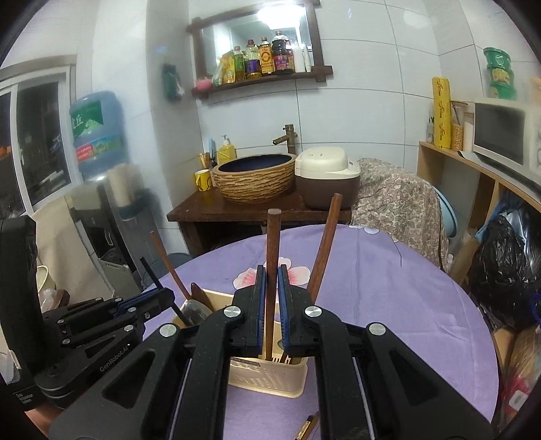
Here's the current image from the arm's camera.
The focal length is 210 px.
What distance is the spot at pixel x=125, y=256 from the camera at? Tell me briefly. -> Maybe 790 mm.
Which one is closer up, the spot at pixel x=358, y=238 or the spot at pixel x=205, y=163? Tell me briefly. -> The spot at pixel x=358, y=238 is in front.
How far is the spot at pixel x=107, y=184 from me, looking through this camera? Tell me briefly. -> About 659 mm.
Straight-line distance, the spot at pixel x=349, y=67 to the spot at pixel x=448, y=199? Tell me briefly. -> It's about 906 mm.
